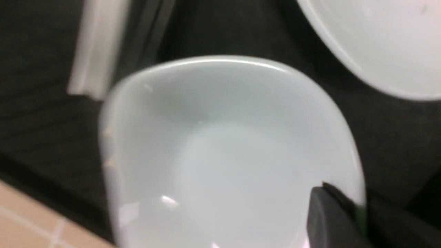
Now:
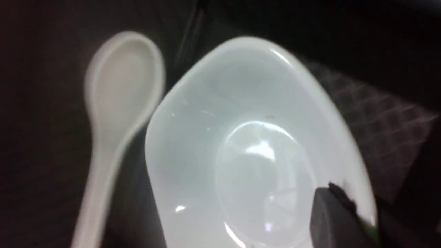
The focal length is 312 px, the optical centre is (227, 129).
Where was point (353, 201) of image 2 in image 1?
on the gripper
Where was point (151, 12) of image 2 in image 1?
out of view
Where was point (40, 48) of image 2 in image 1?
out of view
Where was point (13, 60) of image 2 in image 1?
out of view
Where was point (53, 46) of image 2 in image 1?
out of view
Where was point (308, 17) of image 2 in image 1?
out of view
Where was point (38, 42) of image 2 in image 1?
out of view
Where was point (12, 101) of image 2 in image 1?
out of view
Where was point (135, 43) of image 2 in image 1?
out of view
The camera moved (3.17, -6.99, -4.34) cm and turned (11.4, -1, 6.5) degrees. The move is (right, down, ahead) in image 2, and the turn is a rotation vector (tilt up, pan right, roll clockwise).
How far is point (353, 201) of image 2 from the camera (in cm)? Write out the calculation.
Same point in image 1: it moves with the camera, so can't triangulate
Estimated depth ≈ 10.1 cm
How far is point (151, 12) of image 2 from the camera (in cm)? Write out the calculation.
Same point in image 1: out of view, so can't triangulate
Estimated depth ≈ 18.9 cm
